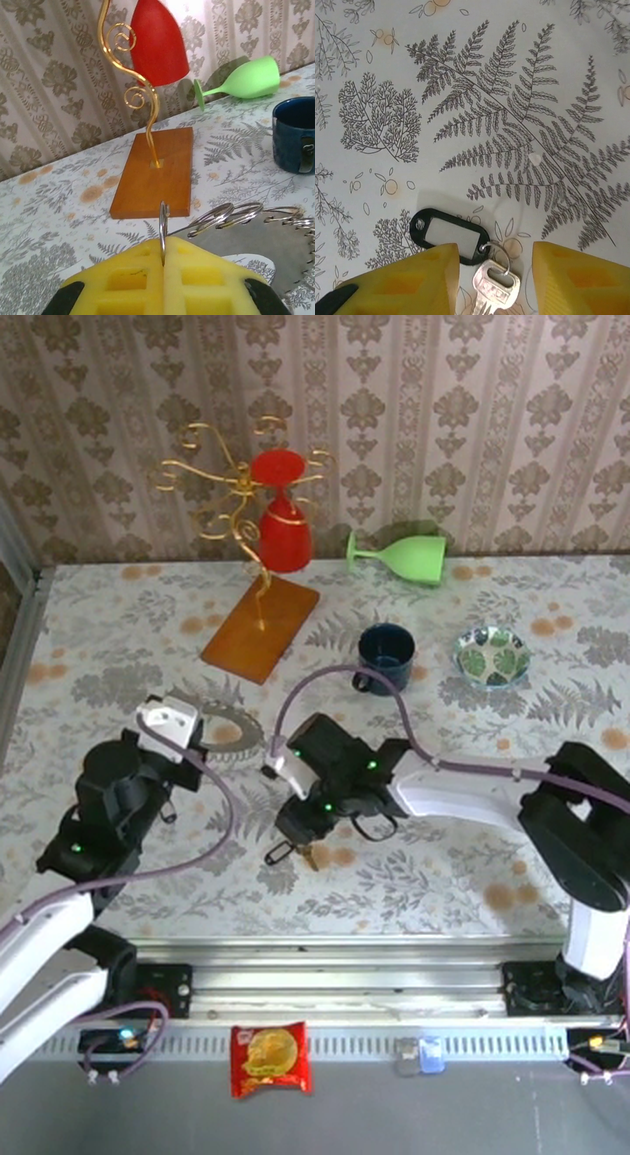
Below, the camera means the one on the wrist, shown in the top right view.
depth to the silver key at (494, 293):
0.134 m
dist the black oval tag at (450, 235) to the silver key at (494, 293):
0.039 m
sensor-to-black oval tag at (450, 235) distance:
0.145 m
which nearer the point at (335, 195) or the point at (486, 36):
the point at (486, 36)
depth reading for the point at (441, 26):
0.159 m
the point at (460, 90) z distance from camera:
0.151 m
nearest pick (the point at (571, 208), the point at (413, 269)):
the point at (413, 269)
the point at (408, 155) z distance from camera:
0.159 m
